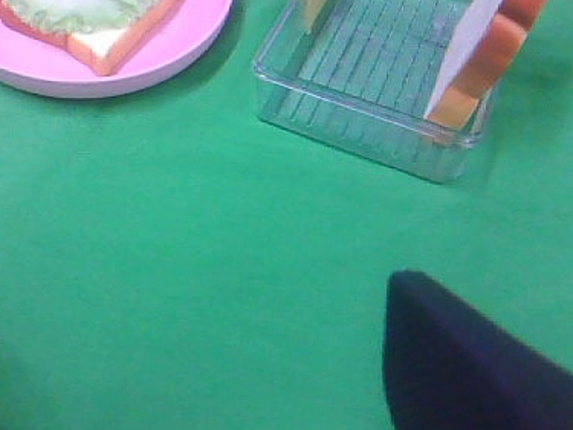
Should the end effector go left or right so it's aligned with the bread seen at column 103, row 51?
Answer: left
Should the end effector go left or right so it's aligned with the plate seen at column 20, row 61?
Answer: left
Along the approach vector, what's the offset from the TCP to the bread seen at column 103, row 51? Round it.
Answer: 0.37 meters
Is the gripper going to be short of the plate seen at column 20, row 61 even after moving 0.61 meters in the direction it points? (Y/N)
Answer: N
